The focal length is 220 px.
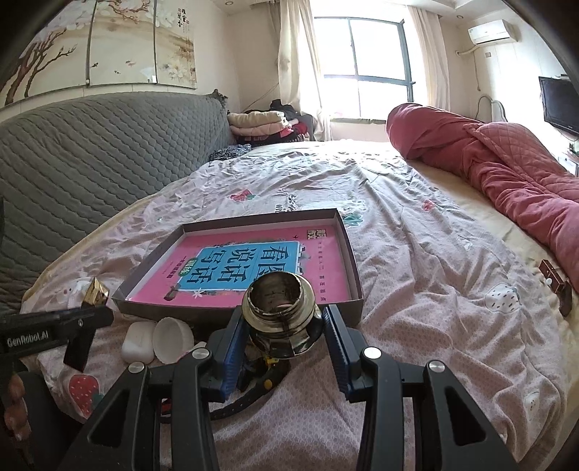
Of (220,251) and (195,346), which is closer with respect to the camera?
(195,346)

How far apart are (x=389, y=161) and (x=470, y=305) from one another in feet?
2.564

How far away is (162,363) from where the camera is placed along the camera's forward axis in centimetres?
18.2

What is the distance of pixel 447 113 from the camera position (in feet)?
2.068

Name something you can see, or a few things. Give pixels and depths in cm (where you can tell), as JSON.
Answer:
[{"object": "white case", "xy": [136, 339], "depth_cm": 19.2}, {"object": "round brass-coloured fitting", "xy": [280, 311]}]

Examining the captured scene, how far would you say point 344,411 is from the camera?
5.28 inches

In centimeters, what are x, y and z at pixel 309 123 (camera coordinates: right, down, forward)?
(26.0, -154.5, 231.1)

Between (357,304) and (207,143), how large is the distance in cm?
154.9

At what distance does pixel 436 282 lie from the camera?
0.767ft

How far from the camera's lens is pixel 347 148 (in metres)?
1.158

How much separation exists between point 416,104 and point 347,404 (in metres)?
1.165

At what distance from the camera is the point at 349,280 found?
243 millimetres

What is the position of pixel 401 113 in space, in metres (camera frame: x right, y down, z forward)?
(0.528, -0.649, 0.782)

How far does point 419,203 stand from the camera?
43.9cm

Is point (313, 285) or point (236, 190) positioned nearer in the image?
point (313, 285)

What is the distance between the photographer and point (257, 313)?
9.6cm

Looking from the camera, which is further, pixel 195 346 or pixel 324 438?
pixel 195 346

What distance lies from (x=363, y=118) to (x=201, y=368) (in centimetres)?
314.8
